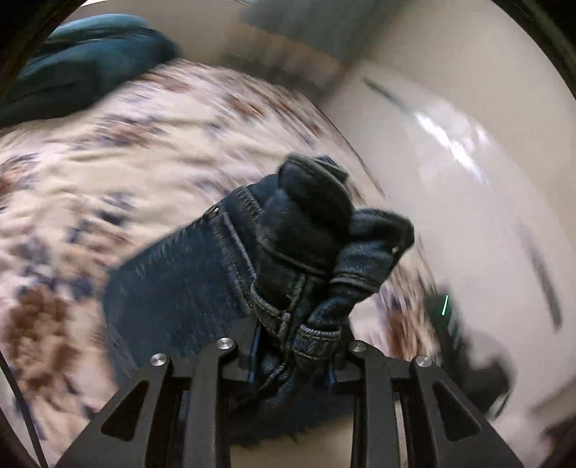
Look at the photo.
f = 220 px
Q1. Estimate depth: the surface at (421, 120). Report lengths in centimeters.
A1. 68.2 cm

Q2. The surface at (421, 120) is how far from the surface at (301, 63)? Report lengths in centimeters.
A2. 92.3 cm

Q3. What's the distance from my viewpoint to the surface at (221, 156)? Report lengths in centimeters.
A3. 46.9 cm

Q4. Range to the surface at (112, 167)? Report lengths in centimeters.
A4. 30.4 cm

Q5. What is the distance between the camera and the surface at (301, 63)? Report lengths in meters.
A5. 1.093 m

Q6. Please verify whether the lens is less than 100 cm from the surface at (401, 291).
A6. yes

